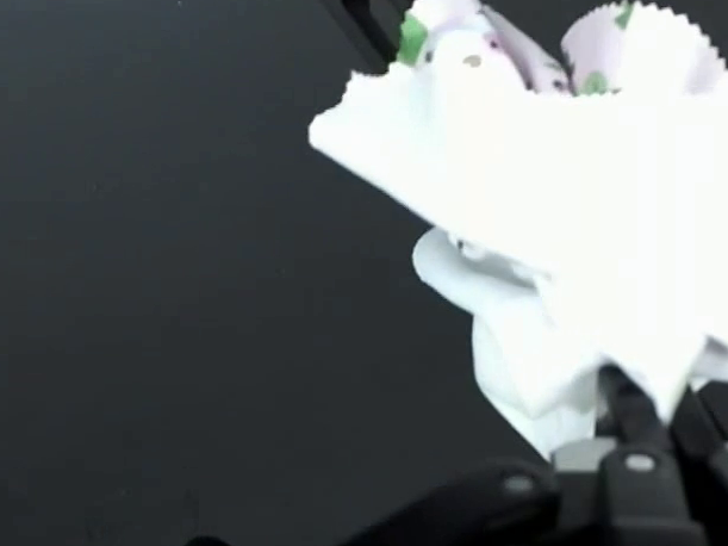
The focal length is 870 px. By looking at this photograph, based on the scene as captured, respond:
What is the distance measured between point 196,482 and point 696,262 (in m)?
0.455

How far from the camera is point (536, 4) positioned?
0.438 m

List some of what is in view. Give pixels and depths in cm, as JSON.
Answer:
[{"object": "cloth", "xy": [627, 193], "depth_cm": 15.4}]

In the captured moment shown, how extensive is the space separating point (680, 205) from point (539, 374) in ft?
0.135

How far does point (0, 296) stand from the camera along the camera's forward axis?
1.788ft

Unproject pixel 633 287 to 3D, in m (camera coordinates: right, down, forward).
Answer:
(0.048, 0.003, 0.150)

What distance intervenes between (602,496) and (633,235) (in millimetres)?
55

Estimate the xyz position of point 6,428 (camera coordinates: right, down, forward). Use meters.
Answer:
(-0.217, 0.097, 0.570)

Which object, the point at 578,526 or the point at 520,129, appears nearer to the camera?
the point at 578,526

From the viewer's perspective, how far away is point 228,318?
0.518m

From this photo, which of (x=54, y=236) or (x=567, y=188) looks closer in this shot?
(x=567, y=188)

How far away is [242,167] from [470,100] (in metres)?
0.339

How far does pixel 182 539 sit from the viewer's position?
567mm

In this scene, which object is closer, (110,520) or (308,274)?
(308,274)

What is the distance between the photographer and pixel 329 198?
0.487m

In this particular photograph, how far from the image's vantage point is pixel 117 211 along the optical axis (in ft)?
1.690

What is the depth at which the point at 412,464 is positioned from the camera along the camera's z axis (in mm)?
519

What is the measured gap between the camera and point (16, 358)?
1.820 ft
